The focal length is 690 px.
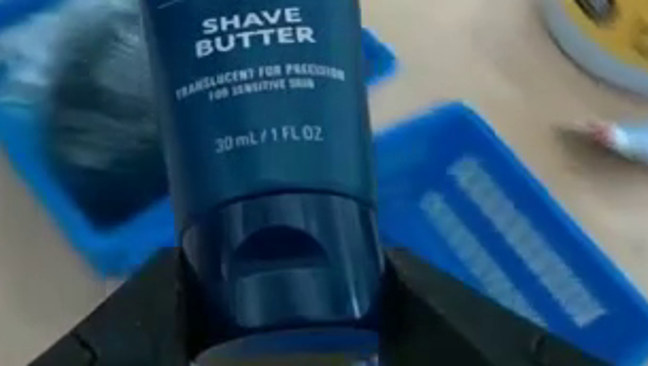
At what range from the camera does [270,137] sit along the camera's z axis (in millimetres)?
92

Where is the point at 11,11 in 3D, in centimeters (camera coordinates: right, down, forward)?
(-11.9, -6.5, 24.5)

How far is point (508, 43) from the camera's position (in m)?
0.412

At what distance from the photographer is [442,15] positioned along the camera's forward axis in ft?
1.342

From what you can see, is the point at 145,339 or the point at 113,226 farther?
the point at 113,226

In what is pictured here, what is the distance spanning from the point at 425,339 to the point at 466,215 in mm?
217

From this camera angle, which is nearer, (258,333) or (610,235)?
(258,333)

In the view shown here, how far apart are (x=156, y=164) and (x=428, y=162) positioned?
0.114m

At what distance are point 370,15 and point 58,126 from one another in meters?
0.209

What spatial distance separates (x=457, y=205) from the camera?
298 mm

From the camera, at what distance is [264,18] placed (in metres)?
0.094

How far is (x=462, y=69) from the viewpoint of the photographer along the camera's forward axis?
38.8cm

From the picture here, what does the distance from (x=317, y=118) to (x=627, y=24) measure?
0.336 m

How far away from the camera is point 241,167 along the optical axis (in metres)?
0.091

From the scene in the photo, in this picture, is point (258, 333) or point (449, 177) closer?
point (258, 333)

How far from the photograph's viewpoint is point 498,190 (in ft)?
0.931

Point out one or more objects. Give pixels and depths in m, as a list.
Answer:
- dark shave-butter tube (243, 90): 0.093 m

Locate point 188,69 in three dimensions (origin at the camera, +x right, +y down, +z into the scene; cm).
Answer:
(-1.9, -1.6, 9.4)
